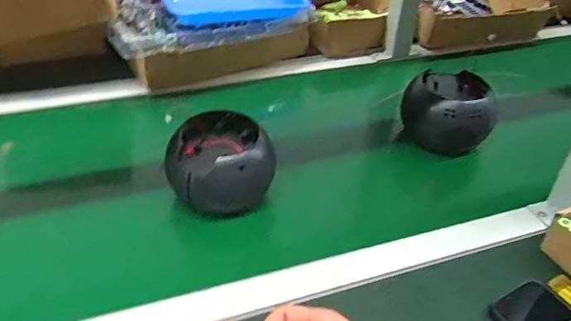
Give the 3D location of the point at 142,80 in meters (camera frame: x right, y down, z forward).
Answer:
(-0.227, -0.127, 0.827)

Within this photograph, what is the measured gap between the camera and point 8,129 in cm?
81.2

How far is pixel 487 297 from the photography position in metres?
0.553

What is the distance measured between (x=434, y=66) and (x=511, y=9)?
11.37 inches

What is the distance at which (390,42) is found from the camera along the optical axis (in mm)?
980

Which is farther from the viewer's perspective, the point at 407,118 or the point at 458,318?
the point at 407,118

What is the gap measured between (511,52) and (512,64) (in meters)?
0.067

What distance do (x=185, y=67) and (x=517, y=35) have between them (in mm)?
760

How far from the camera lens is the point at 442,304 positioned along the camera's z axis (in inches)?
21.28

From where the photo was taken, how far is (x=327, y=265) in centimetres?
58.7

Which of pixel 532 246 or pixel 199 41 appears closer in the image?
pixel 532 246

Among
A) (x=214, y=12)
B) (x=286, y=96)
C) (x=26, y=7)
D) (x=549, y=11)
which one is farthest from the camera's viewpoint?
(x=549, y=11)

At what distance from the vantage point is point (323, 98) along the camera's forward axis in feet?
3.289

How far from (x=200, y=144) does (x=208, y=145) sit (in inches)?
0.39

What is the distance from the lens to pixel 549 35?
118.3 cm

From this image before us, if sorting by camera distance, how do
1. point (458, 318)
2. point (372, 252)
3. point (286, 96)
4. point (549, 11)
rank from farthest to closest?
point (549, 11) > point (286, 96) > point (372, 252) > point (458, 318)

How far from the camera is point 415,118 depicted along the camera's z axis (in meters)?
0.764

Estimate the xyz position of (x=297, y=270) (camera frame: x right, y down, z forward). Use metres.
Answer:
(0.013, 0.123, 0.577)

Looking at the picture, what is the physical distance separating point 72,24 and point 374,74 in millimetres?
543

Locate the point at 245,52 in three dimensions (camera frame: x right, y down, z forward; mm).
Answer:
(-69, -186, 894)

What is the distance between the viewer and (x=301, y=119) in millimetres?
1001

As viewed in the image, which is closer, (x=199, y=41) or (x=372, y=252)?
(x=372, y=252)

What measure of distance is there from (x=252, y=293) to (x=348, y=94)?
1.829 feet
